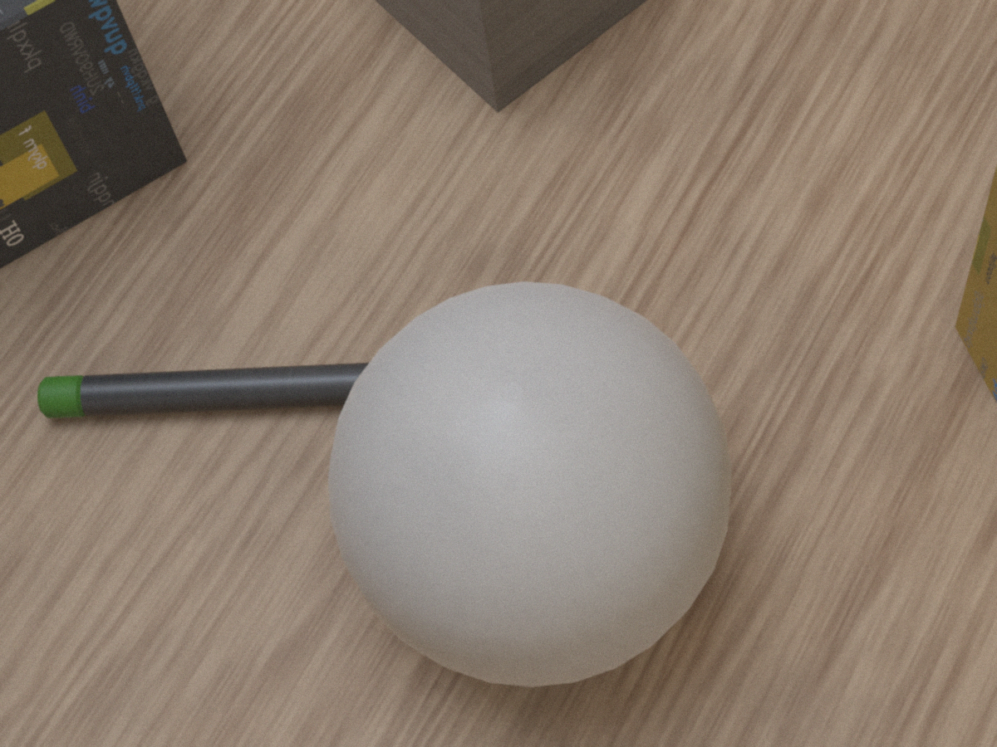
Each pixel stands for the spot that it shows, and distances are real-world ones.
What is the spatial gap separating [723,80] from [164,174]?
127 millimetres

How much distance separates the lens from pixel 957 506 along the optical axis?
35.4cm

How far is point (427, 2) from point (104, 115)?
0.243 ft

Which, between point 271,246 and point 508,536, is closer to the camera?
point 508,536

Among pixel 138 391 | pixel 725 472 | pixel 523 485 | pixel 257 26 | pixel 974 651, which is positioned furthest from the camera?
pixel 257 26

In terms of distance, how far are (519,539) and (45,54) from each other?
0.479 ft

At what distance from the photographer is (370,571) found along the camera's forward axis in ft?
1.008

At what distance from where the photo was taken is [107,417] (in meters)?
0.382

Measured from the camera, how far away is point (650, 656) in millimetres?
347

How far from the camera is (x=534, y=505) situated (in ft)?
0.952

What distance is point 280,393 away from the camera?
372 millimetres

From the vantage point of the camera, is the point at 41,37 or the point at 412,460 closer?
the point at 412,460

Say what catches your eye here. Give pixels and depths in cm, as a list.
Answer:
- ball [529, 484]: 29.0 cm

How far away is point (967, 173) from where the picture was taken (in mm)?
389

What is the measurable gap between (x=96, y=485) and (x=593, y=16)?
0.492 ft

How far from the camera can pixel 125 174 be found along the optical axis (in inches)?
15.77

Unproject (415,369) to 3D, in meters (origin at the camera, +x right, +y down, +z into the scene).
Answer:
(-0.014, -0.001, 0.304)

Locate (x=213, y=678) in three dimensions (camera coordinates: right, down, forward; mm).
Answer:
(-55, 59, 353)
